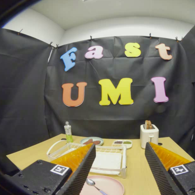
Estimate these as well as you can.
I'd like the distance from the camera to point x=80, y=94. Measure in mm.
1100
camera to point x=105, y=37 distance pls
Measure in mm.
1162
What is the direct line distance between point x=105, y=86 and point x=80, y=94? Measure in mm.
281
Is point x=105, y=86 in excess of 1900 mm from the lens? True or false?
False.
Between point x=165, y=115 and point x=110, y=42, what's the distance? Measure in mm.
1205
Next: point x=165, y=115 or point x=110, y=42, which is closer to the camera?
point x=165, y=115
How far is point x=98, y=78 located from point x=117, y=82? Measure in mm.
207
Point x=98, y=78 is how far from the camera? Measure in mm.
1084
